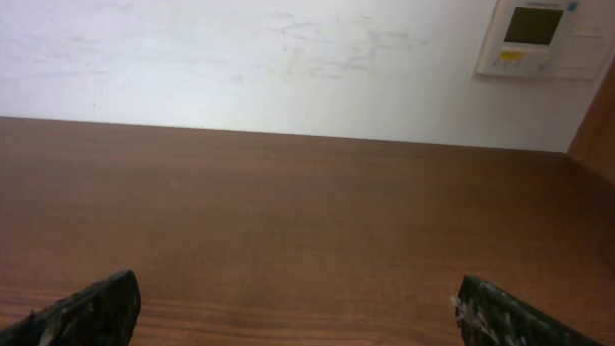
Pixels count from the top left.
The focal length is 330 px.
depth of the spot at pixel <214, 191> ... 43.6 centimetres.
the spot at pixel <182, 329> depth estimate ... 26.1 centimetres.
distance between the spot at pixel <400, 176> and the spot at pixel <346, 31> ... 25.5 centimetres.
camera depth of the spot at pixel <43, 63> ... 54.4 centimetres.
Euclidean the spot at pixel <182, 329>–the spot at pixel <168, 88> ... 44.3 centimetres.
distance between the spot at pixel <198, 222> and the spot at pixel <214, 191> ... 6.7 centimetres.
